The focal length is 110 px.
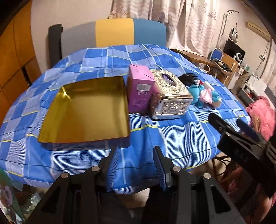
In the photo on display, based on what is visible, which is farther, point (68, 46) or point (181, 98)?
point (68, 46)

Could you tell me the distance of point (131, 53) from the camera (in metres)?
0.767

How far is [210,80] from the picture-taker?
63.5 cm

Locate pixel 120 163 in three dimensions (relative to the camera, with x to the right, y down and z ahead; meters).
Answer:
(-0.036, 0.101, 0.237)

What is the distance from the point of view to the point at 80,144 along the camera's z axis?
0.224 meters

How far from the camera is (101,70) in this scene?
1.739 ft

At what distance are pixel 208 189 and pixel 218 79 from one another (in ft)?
8.082

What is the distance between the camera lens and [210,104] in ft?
1.382

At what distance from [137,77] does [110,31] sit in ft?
3.036

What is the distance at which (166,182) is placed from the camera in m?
0.067

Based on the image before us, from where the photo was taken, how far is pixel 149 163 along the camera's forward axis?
0.785ft

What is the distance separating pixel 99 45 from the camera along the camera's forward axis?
0.799 m

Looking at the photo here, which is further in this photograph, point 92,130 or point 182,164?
point 92,130

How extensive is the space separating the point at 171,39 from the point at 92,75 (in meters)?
1.143

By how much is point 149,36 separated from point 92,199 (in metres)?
1.243

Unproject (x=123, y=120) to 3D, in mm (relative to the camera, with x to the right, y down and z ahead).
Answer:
(-38, 0, 326)

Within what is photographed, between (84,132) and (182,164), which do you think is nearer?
(182,164)
